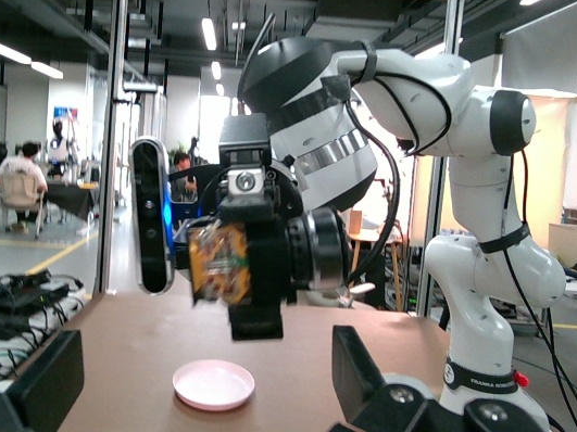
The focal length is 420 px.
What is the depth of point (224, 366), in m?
1.020
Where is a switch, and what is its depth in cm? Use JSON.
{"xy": [218, 263], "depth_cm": 23.4}
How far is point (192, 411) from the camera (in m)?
0.863
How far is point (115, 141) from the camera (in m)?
1.504
